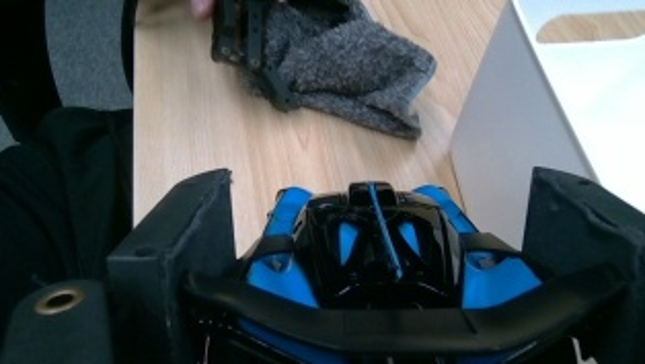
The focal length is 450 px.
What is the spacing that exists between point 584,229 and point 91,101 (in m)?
1.279

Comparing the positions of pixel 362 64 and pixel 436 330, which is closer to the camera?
pixel 436 330

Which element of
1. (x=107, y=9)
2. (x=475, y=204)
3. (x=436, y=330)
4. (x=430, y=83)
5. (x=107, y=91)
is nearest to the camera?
(x=436, y=330)

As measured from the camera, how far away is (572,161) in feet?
0.565

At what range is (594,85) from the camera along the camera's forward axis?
31.7 cm

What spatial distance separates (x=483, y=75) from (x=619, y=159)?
0.541 ft

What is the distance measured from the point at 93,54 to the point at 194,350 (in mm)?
1366

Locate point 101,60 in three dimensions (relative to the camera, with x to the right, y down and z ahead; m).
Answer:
(-0.603, -0.333, 1.229)

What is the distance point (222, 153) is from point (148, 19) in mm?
163

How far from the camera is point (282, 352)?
68 millimetres

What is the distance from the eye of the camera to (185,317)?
0.074 meters

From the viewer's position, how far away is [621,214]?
2.98 inches

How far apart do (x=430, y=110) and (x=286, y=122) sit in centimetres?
11.8

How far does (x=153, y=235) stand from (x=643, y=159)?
37.9cm

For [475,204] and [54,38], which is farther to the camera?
[54,38]

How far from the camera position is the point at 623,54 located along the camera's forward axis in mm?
292

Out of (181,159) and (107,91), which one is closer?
(181,159)

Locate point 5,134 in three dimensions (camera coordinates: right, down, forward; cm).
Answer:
(-77.1, -11.6, 110.7)

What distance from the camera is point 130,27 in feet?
1.288

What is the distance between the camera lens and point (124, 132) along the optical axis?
413 mm

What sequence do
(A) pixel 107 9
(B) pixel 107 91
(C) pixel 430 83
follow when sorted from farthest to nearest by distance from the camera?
1. (A) pixel 107 9
2. (B) pixel 107 91
3. (C) pixel 430 83

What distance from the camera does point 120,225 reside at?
351 millimetres

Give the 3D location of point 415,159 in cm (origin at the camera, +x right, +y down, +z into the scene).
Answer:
(7.2, -1.7, 33.8)
